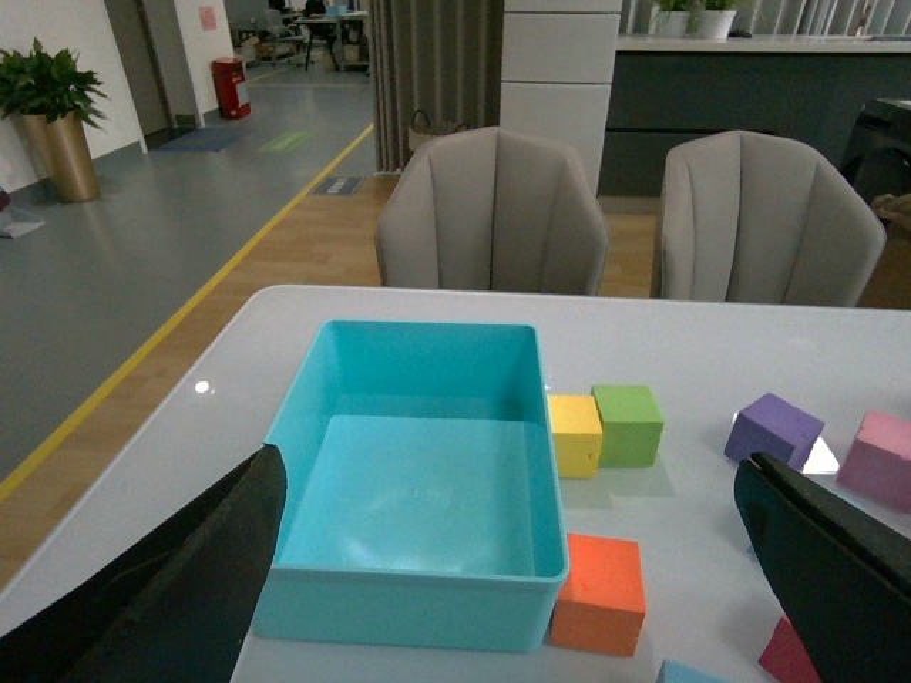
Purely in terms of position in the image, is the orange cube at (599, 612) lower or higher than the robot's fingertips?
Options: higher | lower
lower
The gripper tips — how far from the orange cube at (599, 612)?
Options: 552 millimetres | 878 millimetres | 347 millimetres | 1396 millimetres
347 millimetres
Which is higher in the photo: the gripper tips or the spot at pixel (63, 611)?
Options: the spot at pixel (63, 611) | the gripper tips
the gripper tips
